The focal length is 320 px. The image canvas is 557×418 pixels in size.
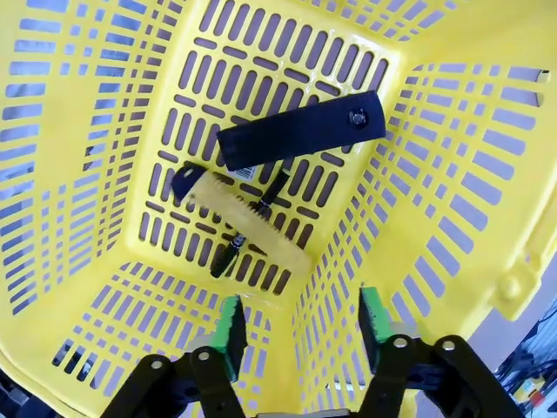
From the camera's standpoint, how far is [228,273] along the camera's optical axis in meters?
0.32

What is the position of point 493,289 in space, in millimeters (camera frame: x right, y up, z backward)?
(83, -30, -99)

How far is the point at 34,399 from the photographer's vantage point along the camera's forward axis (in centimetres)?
124.0

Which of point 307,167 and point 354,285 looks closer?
point 354,285

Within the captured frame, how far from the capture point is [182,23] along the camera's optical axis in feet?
0.74

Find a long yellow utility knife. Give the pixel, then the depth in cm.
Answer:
[248,219], 27.7 cm

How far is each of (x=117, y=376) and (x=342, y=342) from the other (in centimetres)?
17.1

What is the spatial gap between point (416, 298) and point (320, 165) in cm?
15.4

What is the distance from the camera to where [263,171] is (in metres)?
0.27

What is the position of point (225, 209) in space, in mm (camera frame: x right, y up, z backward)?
(-45, 3, -274)

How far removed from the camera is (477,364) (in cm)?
7.9

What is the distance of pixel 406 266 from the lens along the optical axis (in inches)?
6.26

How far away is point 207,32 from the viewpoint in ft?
0.76

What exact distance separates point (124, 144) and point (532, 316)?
1.774ft

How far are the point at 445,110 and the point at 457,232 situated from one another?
0.265 ft

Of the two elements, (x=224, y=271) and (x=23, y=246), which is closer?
(x=23, y=246)

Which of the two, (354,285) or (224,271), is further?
(224,271)

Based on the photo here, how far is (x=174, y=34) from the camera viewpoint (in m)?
0.23
